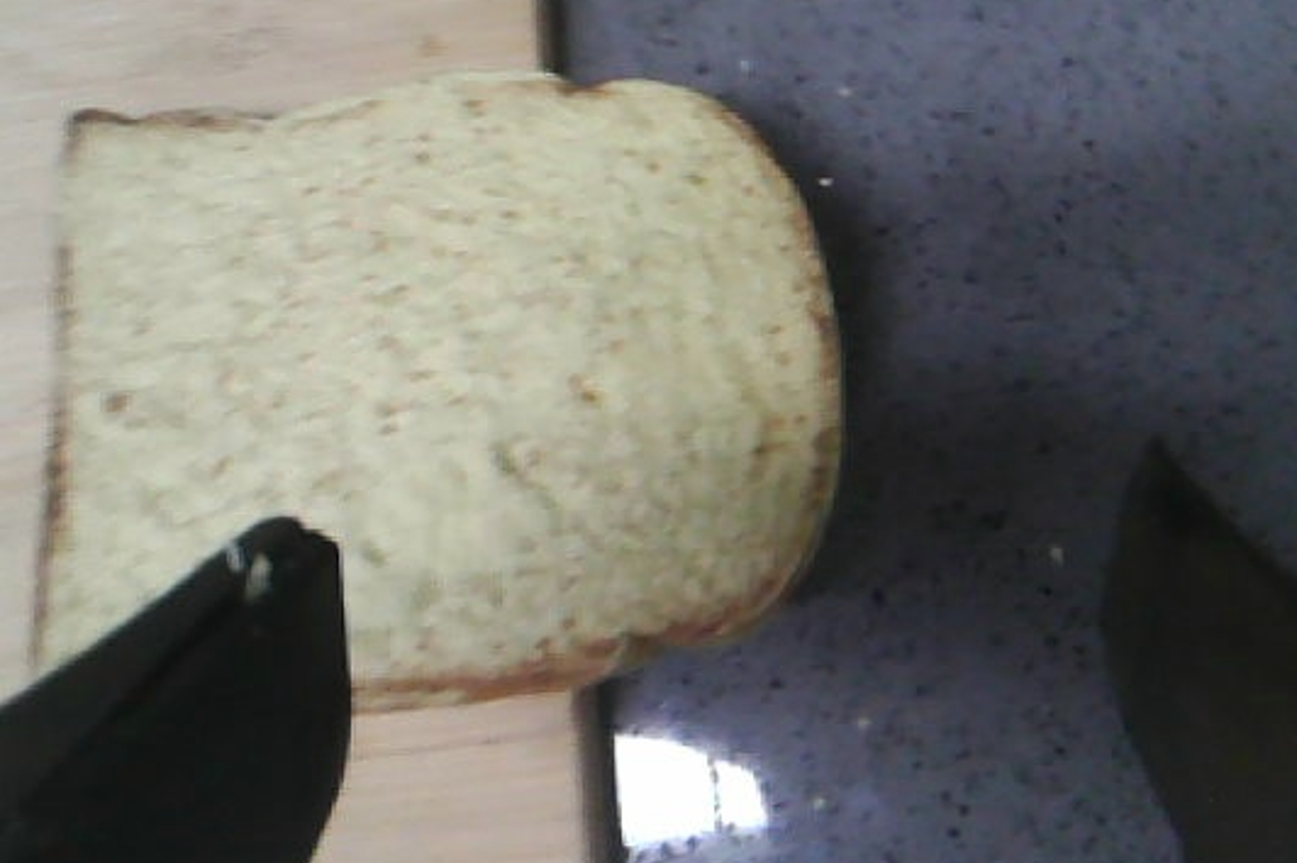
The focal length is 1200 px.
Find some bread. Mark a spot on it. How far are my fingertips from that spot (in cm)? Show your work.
Where the fingertips would meet: pixel (725, 596), depth ≈ 11.7 cm
Bread: pixel (493, 330), depth ≈ 22.5 cm
Forward = object depth − fingertip depth = 22.5 − 11.7 = 10.8 cm
Right of the fingertips ≈ -4.1 cm
Down from the fingertips ≈ -2.0 cm
Distance = √(forward² + right² + down²) = √(10.8² + (-4.1)² + (-2.0)²) = 11.7 cm
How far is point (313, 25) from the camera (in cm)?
25.7
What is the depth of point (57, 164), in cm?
25.4
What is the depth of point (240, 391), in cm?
23.4
